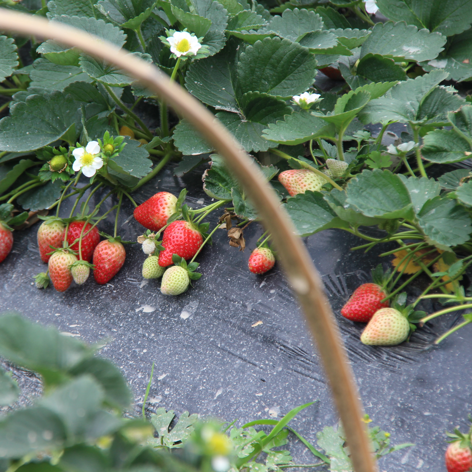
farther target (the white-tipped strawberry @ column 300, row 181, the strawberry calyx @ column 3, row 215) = strawberry calyx
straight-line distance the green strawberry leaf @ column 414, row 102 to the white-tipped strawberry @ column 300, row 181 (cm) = 9.4
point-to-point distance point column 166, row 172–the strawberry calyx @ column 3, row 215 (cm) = 14.4
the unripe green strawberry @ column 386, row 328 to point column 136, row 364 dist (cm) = 17.5
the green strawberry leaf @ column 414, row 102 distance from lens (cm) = 45.4
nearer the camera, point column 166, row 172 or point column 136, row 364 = point column 136, row 364
